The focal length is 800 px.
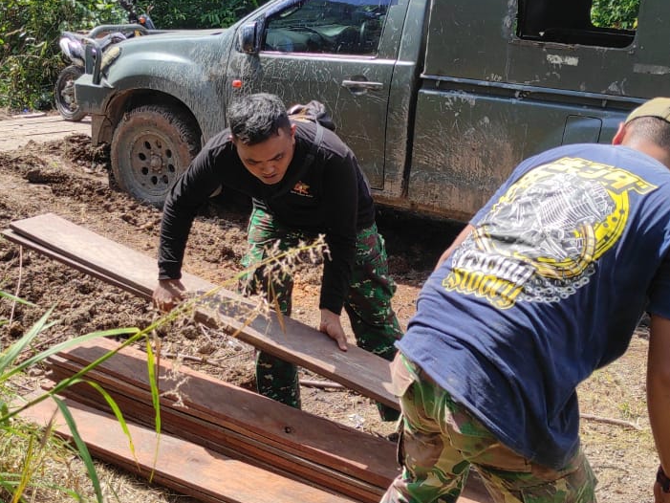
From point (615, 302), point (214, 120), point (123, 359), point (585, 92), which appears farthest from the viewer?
point (214, 120)

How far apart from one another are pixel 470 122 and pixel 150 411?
299cm

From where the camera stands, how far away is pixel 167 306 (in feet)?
10.4

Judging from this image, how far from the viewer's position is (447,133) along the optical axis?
5388 mm

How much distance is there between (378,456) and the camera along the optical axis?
10.1 feet

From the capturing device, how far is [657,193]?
1978 mm

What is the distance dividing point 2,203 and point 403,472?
14.8 ft

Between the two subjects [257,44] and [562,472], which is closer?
[562,472]

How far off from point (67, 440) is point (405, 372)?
1.56 m

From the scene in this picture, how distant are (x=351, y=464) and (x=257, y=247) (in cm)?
104

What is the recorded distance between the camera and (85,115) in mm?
6734

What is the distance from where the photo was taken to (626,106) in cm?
495

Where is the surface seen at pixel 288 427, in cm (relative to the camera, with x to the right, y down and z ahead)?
(-19, 70, 319)

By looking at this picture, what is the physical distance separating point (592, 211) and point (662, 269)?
0.21m

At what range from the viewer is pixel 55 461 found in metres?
2.98

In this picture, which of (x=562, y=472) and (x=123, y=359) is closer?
(x=562, y=472)

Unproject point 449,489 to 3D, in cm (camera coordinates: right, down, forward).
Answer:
(32, 66, 223)

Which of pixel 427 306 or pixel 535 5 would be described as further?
pixel 535 5

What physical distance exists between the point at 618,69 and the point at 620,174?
320 cm

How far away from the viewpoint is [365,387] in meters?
2.95

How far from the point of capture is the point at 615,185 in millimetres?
2009

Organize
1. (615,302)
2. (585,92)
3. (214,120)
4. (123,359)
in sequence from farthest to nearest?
(214,120), (585,92), (123,359), (615,302)

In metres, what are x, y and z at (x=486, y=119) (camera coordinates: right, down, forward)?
(1.00, -0.87, 5.27)
